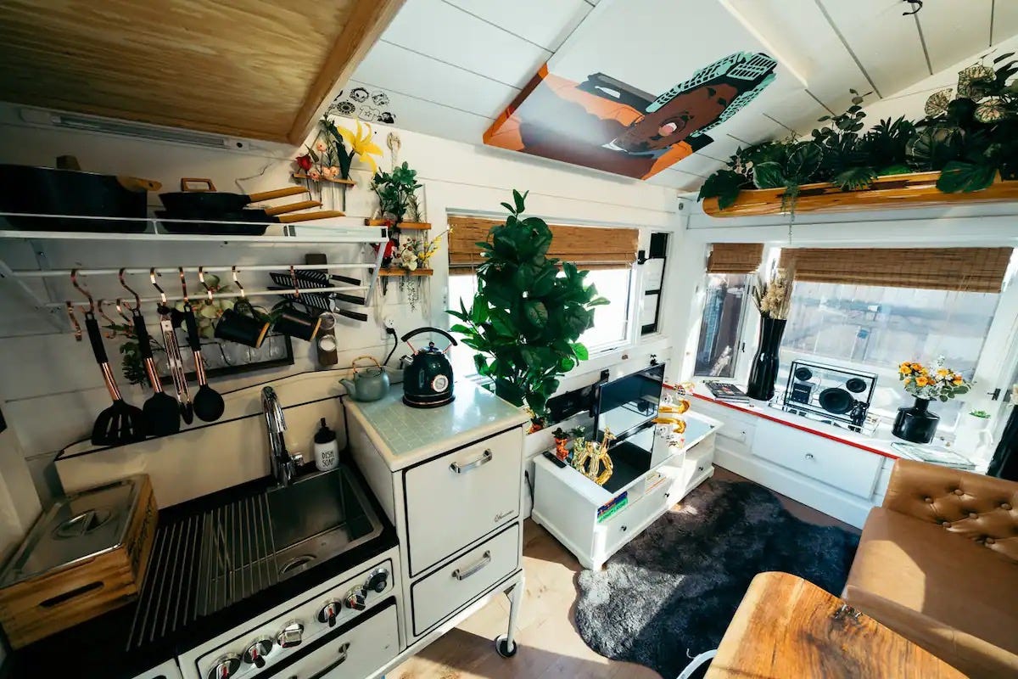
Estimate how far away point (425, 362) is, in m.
1.297
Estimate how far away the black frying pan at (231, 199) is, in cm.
88.6
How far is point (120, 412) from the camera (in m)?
0.928
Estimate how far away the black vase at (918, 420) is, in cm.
226.0
